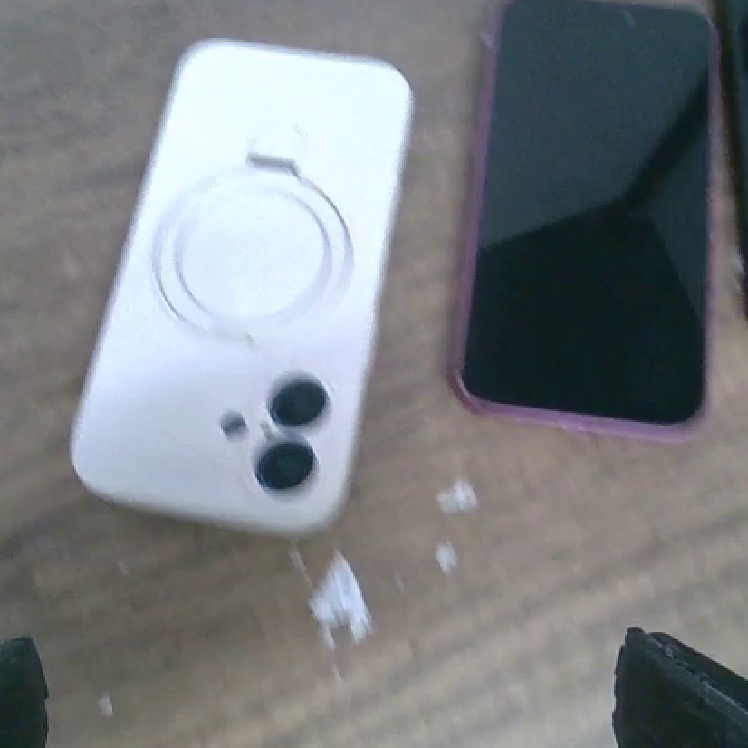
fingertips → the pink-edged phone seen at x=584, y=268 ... 157 mm
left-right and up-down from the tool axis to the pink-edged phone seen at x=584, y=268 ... right 75 mm; up 25 mm
